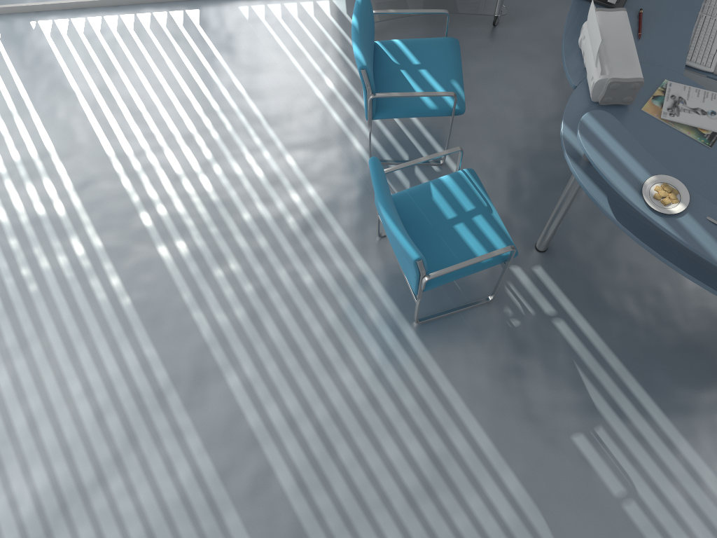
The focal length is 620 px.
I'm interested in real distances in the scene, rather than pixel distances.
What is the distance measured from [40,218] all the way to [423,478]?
2301 mm

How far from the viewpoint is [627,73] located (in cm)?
238

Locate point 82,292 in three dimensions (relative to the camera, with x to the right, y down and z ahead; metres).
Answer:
(-1.34, 0.11, 3.02)

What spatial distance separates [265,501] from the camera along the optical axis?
8.51 feet

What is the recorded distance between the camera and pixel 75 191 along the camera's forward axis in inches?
129

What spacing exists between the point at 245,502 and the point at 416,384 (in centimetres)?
89

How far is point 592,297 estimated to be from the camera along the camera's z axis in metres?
2.96

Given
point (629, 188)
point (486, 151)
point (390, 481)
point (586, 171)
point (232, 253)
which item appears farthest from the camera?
point (486, 151)

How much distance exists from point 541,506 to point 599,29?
6.23 feet

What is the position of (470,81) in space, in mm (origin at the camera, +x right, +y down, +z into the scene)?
(641, -1068, 3539)

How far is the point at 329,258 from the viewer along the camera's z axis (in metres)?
3.07

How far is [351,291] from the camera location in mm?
2996

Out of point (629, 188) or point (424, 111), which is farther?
point (424, 111)

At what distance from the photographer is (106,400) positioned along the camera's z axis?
279cm

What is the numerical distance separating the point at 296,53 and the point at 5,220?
183 cm

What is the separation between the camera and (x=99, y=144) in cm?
339

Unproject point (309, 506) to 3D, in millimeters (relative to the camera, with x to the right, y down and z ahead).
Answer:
(-206, 987, 2585)

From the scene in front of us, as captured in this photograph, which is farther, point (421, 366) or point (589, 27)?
point (421, 366)

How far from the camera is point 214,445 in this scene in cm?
270

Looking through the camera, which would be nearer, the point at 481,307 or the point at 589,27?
the point at 589,27

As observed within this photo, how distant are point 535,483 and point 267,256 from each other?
161 centimetres

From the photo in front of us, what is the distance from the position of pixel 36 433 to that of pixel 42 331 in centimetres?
48

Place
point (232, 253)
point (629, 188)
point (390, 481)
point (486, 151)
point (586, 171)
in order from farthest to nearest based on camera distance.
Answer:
point (486, 151), point (232, 253), point (390, 481), point (586, 171), point (629, 188)
